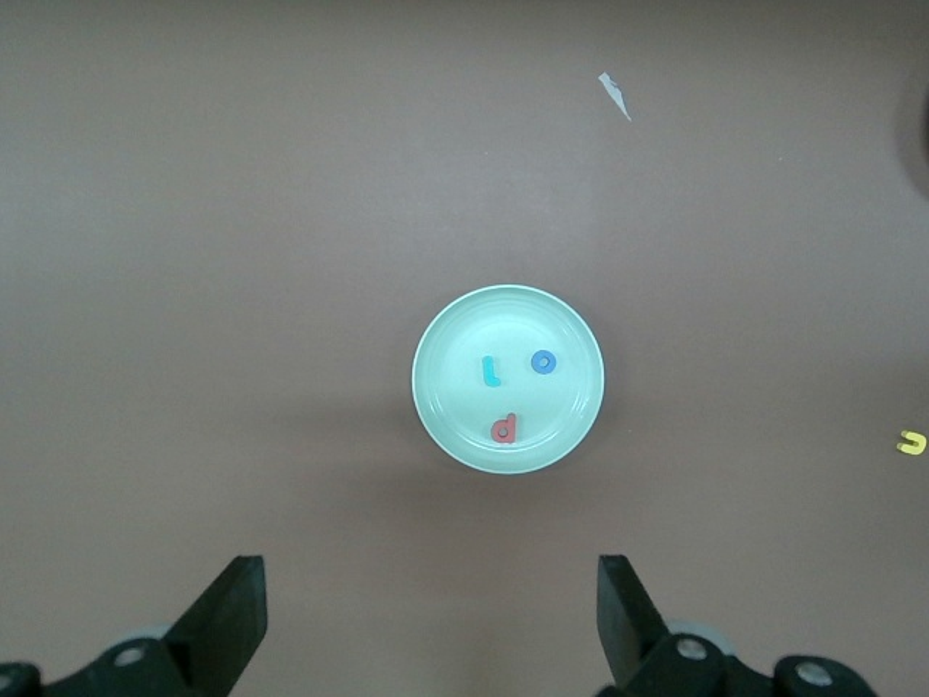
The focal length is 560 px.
Question: Within 10 millimeters, is the end effector aimed at the teal hooked letter? (Y/N)
Answer: N.

Question: From the fingertips, how far forward (along the gripper axis) is the teal hooked letter? Tell me briefly.
Answer: Around 434 millimeters to go.

